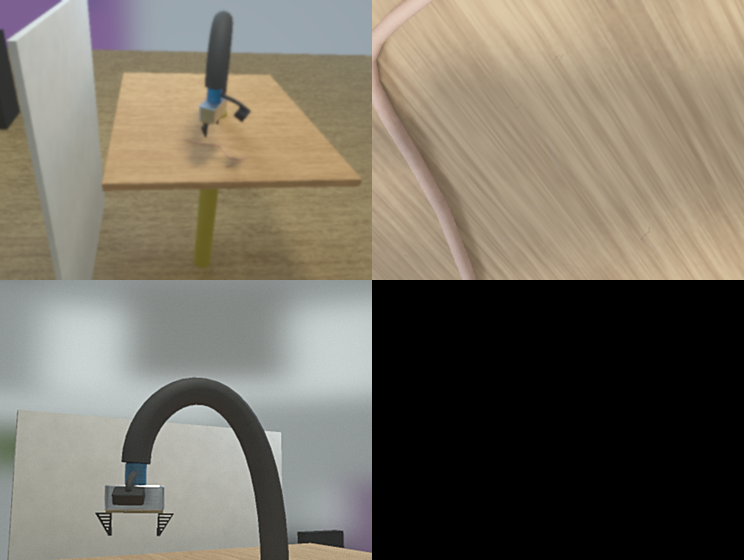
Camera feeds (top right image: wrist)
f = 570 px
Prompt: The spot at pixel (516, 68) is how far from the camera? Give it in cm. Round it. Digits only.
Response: 18

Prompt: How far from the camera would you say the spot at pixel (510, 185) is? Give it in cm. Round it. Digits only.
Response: 21

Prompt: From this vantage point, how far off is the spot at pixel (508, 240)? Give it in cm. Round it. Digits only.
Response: 22

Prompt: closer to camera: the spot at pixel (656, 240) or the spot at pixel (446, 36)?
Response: spot at pixel (446, 36)

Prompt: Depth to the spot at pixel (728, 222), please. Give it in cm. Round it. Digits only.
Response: 21

